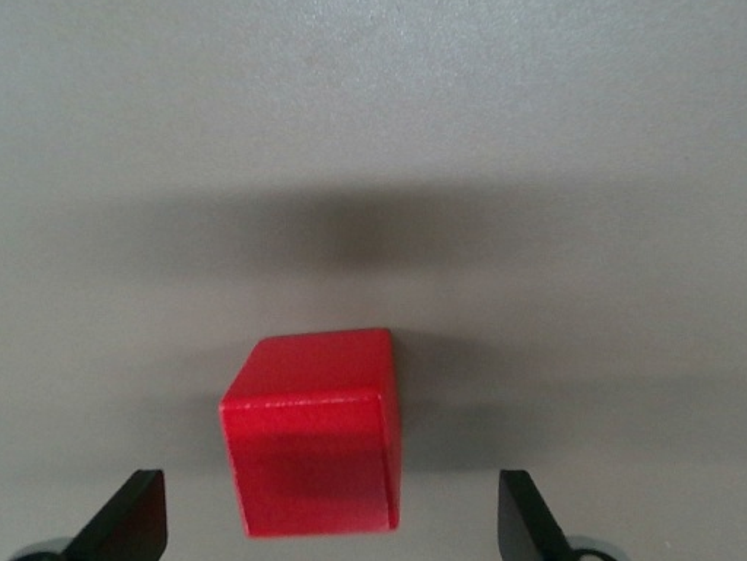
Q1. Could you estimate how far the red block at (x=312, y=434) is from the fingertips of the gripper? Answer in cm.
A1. 1.6 cm

